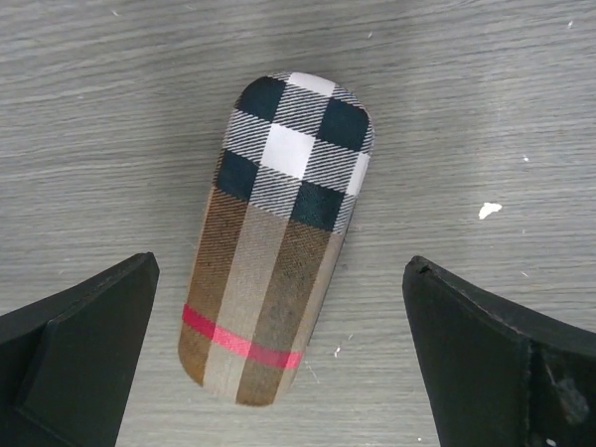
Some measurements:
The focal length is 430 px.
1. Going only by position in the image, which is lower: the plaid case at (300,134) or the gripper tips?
the gripper tips
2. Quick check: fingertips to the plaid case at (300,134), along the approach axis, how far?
roughly 47mm
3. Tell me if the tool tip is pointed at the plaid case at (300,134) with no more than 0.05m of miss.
yes
